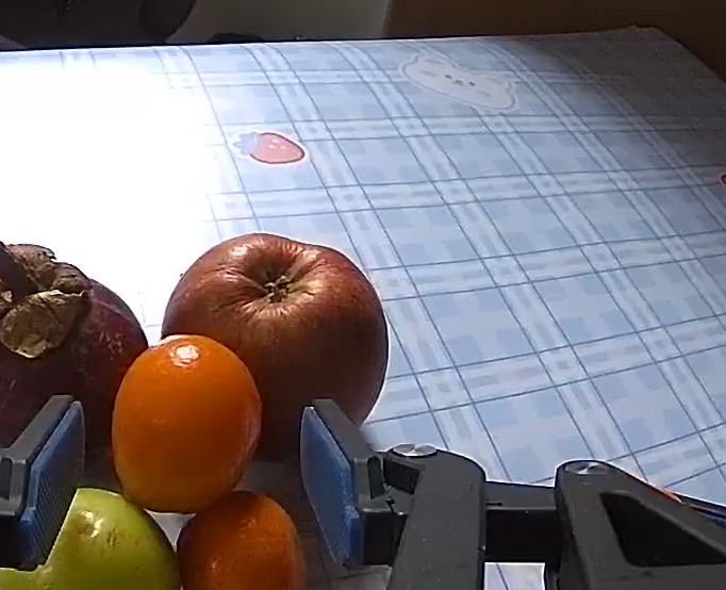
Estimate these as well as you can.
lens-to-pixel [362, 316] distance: 21.6 cm
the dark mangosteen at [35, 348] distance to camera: 18.2 cm
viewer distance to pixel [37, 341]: 18.4 cm
